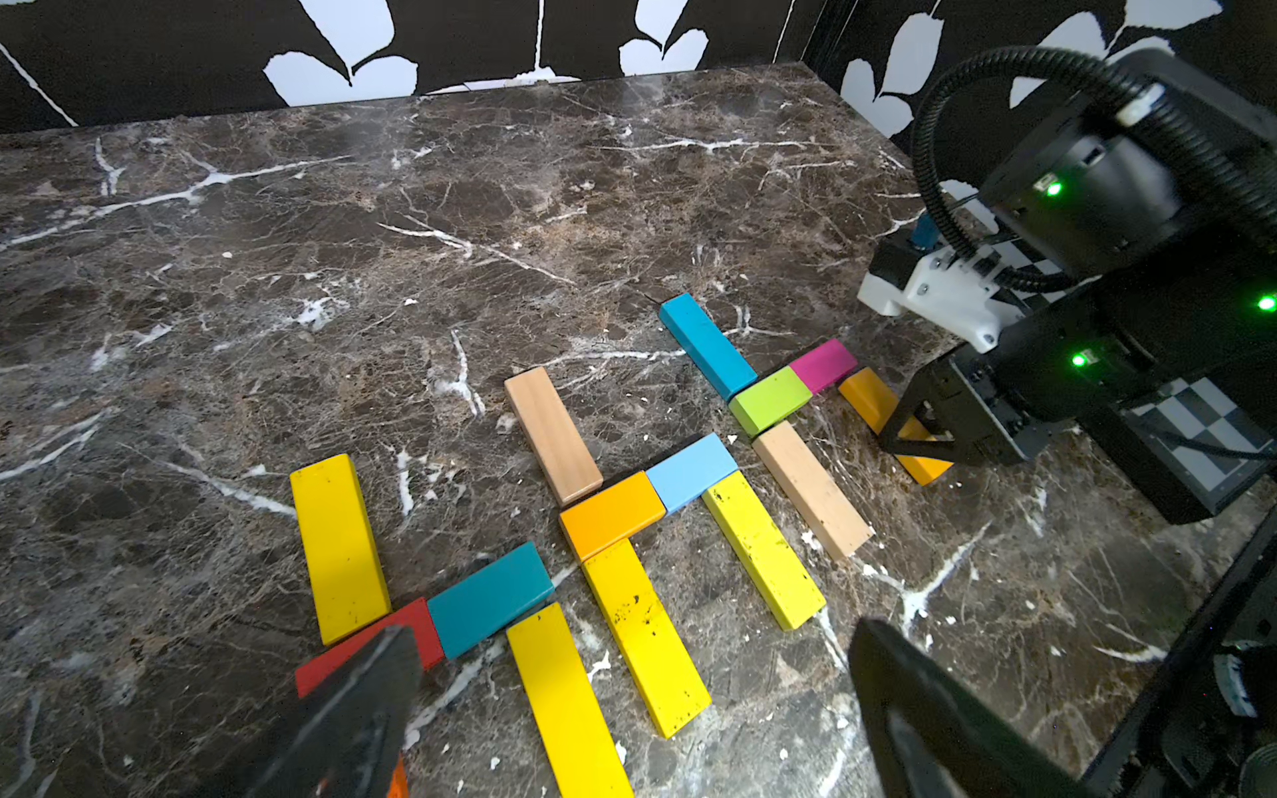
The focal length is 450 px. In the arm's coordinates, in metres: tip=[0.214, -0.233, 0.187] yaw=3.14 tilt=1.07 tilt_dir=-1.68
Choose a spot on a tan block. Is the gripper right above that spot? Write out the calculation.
Tan block: at (811, 490)
Where the gripper would land: (568, 680)
Gap right in the picture ≈ 0.159 m
Gap up in the picture ≈ 0.105 m
Picture right, in the arm's axes = (cos(yaw), sin(yaw)) = (cos(3.14), sin(3.14)) = (-1.000, 0.002)
Picture up, in the arm's axes = (-sin(yaw), cos(yaw)) = (-0.002, -1.000)
Move = gap right * picture right + gap up * picture up = 0.159 * (-1.000, 0.002) + 0.105 * (-0.002, -1.000) = (-0.159, -0.105) m
Target = tip + move = (0.214, -0.233) + (-0.159, -0.105) = (0.055, -0.338) m
Length of the move = sqrt((-0.159)^2 + (-0.105)^2) = 0.191 m
Lined up (within 0.02 m)? 0.191 >= 0.02, so no
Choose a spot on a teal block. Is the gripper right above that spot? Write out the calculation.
Teal block: at (707, 343)
Where the gripper would land: (568, 680)
Gap right in the picture ≈ 0.094 m
Gap up in the picture ≈ 0.213 m
Picture right, in the arm's axes = (cos(yaw), sin(yaw)) = (cos(3.14), sin(3.14)) = (-1.000, 0.002)
Picture up, in the arm's axes = (-sin(yaw), cos(yaw)) = (-0.002, -1.000)
Move = gap right * picture right + gap up * picture up = 0.094 * (-1.000, 0.002) + 0.213 * (-0.002, -1.000) = (-0.094, -0.213) m
Target = tip + move = (0.214, -0.233) + (-0.094, -0.213) = (0.120, -0.446) m
Length of the move = sqrt((-0.094)^2 + (-0.213)^2) = 0.233 m
Lined up (within 0.02 m)? 0.233 >= 0.02, so no
